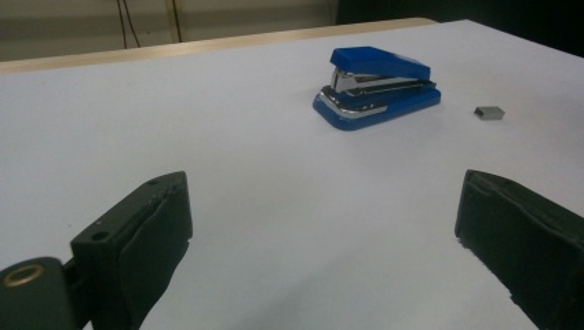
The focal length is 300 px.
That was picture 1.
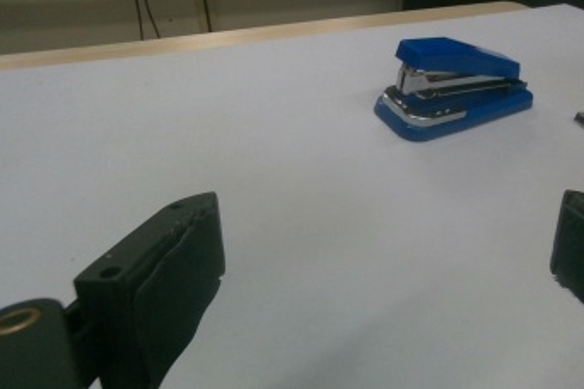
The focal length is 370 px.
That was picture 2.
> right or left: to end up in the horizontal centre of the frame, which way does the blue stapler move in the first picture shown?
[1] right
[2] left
2
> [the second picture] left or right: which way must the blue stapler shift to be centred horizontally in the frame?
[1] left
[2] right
1
